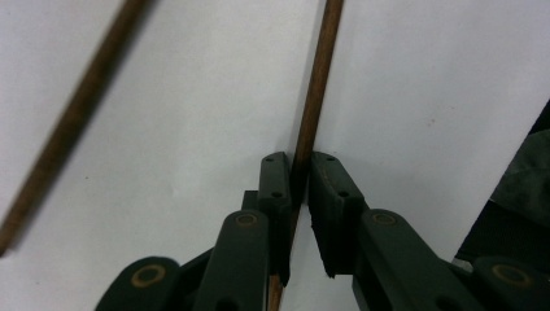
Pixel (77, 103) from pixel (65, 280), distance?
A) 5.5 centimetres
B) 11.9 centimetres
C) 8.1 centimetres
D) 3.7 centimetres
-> C
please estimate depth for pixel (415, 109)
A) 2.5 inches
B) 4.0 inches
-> B
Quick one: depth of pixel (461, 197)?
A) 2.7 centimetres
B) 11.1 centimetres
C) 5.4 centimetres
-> B
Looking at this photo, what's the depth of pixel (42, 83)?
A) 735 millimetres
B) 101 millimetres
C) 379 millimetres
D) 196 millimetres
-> B
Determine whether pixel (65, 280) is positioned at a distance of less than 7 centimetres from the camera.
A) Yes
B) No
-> B
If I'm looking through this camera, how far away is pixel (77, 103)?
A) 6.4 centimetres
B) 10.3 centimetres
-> B
